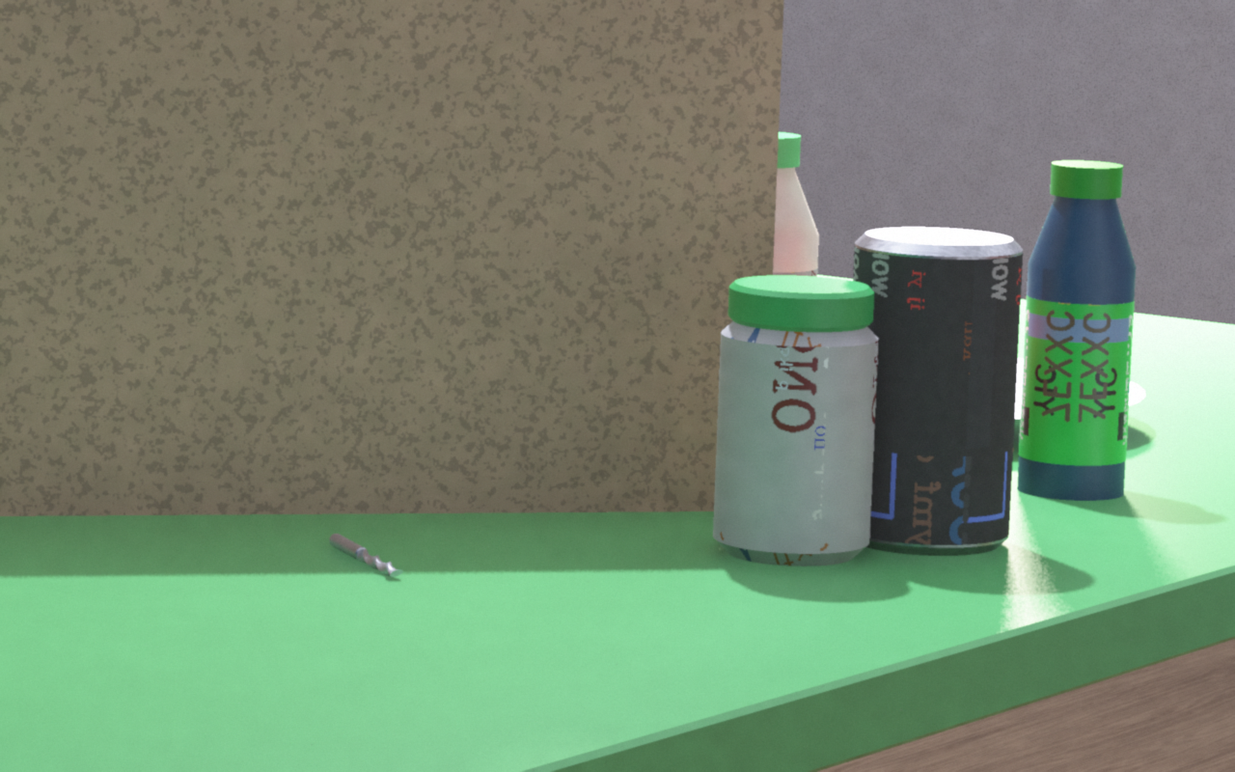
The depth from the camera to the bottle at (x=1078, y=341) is 1.86 m.
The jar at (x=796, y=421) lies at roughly 1.69 m from the camera.
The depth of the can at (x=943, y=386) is 1.72 m.
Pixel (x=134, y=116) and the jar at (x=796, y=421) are 0.29 m apart.
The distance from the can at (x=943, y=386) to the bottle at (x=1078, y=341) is 0.16 m.
